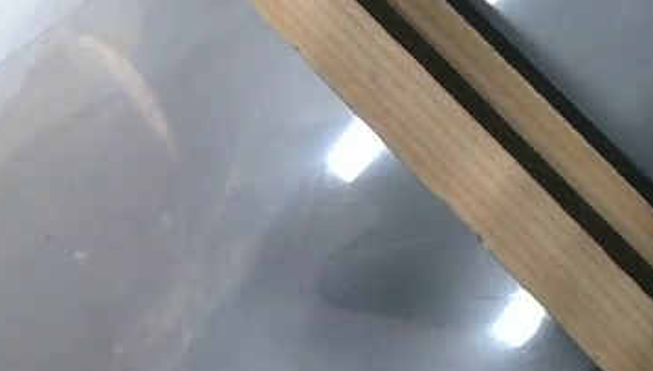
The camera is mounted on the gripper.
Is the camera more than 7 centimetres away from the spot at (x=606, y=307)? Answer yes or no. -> Yes.
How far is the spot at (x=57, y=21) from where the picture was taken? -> Looks like 19.2 centimetres.
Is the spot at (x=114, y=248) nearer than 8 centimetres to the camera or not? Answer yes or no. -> No.
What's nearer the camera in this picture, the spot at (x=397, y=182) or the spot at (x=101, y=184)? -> That would be the spot at (x=397, y=182).
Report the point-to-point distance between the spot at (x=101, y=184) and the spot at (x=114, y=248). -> Around 1.6 centimetres, point to point.
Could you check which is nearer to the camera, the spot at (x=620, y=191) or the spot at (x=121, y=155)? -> Pretty sure it's the spot at (x=620, y=191).
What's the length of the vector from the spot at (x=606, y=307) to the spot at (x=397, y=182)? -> I'd say 5.0 centimetres.
